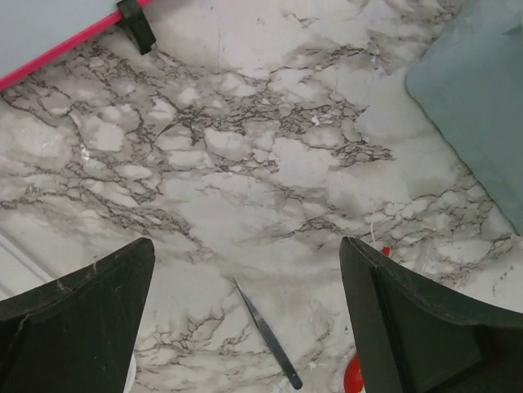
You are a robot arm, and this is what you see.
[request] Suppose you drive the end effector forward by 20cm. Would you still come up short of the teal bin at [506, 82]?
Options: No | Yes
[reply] No
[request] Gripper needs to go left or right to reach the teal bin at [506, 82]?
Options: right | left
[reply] right
